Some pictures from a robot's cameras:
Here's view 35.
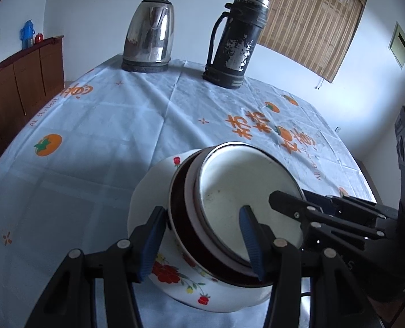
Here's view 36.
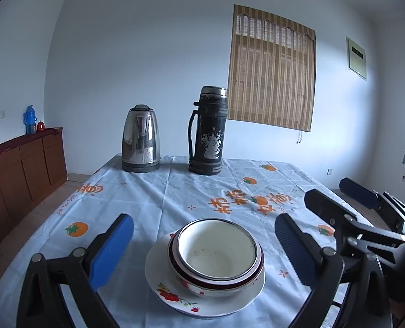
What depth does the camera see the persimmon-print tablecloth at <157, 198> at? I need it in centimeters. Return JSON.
{"answer_cm": 46.6}
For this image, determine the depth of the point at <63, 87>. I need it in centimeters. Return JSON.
{"answer_cm": 160.4}
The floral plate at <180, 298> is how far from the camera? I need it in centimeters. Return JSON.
{"answer_cm": 17.2}
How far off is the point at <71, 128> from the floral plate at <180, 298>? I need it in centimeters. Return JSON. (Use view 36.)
{"answer_cm": 243.5}
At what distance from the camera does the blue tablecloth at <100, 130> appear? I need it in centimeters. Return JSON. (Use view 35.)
{"answer_cm": 25.1}
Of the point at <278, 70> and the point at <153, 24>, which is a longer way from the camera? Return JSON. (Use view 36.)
{"answer": "point at <278, 70>"}
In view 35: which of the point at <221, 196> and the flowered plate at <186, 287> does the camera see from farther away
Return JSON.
{"answer": "point at <221, 196>"}
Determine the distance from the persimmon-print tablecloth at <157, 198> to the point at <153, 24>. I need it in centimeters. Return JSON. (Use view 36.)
{"answer_cm": 200.2}
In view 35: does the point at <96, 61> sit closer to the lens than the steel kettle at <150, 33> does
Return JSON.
{"answer": false}
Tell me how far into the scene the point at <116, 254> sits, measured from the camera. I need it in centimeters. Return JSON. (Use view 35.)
{"answer_cm": 6.6}
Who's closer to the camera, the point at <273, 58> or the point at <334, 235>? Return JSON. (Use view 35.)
{"answer": "point at <334, 235>"}
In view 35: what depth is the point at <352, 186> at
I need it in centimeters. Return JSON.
{"answer_cm": 35.3}
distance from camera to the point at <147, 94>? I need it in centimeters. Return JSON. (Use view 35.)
{"answer_cm": 36.2}
